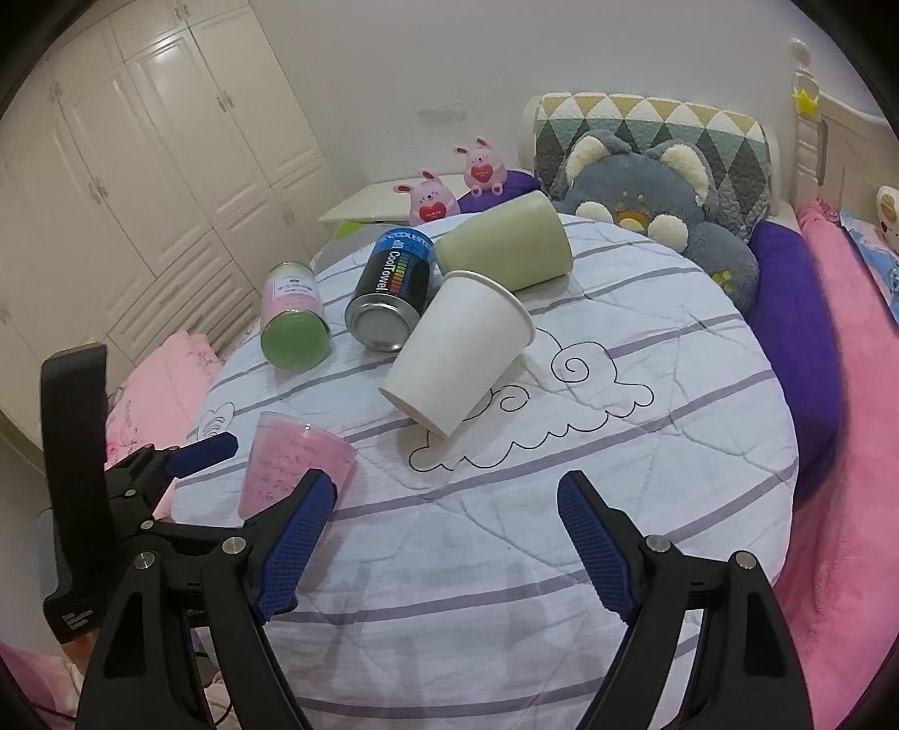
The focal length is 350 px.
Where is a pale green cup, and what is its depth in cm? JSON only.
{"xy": [516, 244], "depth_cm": 25.2}
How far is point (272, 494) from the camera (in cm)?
18.3
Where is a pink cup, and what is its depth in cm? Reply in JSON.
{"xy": [288, 447], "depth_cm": 19.1}
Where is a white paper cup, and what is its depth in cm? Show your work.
Location: (476, 328)
Edge pixels: (418, 324), (496, 380)
Span in the image = √((496 - 418)² + (380 - 324)²) = 96 px
Actual span ≈ 5.9 cm
Distance from the camera = focal length × actual span / span in the image = 350 × 5.9 / 96 = 21.5 cm
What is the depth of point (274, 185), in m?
1.562
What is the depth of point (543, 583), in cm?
14.7
